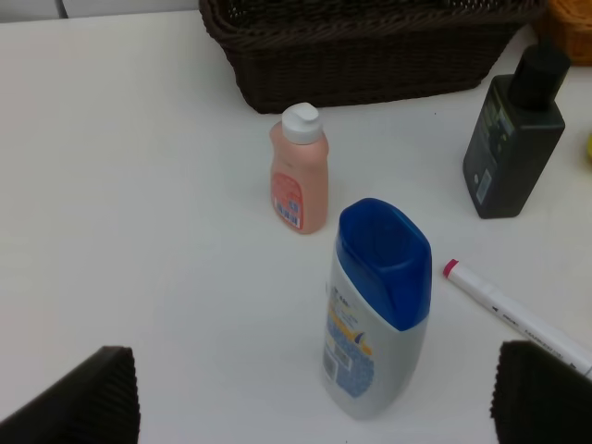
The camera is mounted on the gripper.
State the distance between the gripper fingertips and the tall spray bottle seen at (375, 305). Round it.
The fingertips are 6 in from the tall spray bottle seen at (375, 305).
